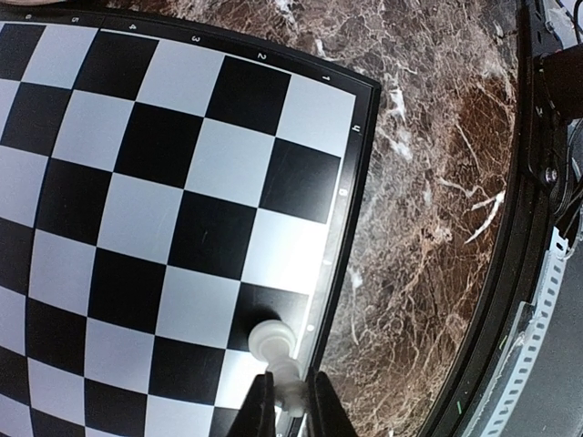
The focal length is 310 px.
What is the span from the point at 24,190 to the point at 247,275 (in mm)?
108

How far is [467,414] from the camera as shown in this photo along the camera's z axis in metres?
0.188

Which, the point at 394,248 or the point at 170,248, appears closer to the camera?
the point at 170,248

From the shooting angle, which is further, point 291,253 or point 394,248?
point 394,248

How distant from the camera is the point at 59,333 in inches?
4.27

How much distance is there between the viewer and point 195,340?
0.406 feet

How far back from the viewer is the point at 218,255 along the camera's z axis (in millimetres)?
126

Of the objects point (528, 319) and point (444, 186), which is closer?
point (444, 186)

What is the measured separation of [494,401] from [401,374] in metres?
0.125

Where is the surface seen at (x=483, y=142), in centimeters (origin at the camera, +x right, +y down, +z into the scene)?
(13.9, -5.4, 18.2)

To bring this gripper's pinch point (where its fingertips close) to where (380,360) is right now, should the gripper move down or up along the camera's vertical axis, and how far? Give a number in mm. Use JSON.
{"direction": "down", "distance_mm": 29}

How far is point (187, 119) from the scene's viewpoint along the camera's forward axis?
12.2 cm

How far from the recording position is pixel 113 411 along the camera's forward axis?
0.374ft

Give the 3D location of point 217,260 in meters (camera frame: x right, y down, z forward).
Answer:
(-0.027, 0.017, 0.126)

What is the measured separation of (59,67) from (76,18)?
0.091 ft

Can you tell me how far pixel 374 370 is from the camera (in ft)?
0.541

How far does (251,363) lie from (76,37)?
0.173m

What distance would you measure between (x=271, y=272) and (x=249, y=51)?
0.099 metres

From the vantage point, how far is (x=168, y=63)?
4.67 inches

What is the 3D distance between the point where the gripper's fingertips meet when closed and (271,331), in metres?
0.027

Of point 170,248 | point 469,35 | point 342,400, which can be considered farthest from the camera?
point 469,35

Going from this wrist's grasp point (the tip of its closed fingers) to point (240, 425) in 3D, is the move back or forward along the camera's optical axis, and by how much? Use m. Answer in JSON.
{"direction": "back", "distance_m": 0.030}

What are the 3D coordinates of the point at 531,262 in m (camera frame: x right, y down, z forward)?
(0.204, 0.035, 0.200)

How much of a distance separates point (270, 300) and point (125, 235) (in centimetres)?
6.7

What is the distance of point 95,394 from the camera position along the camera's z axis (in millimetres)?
112

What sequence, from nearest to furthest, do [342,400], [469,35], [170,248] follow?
[170,248], [342,400], [469,35]

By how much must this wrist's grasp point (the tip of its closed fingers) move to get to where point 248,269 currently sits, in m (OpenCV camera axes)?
(-0.017, -0.033, 0.036)
